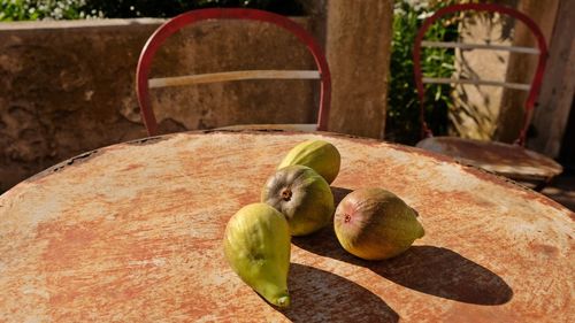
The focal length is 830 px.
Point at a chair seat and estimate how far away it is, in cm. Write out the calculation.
Position in the image: (496, 158)
Edge pixels: (418, 143), (561, 171)
Apparent span = √((561 − 418)² + (171 − 143)²) = 146 px
Actual span ≈ 37.4 cm
Distance = focal length × actual span / apparent span = 830 × 37.4 / 146 = 212.6 cm
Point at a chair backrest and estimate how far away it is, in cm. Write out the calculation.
Position in the image: (230, 75)
Edge pixels: (138, 63), (324, 59)
Apparent span = √((324 − 138)² + (63 − 59)²) = 186 px
Actual span ≈ 40.8 cm
Distance = focal length × actual span / apparent span = 830 × 40.8 / 186 = 182.1 cm
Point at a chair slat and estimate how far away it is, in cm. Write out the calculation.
Position in the image: (234, 77)
Edge pixels: (148, 82), (319, 72)
Apparent span = √((319 − 148)² + (82 − 72)²) = 171 px
Actual span ≈ 37.7 cm
Distance = focal length × actual span / apparent span = 830 × 37.7 / 171 = 183.0 cm
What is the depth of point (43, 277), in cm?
122.9
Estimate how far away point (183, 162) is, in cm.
152.1
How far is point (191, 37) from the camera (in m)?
2.360
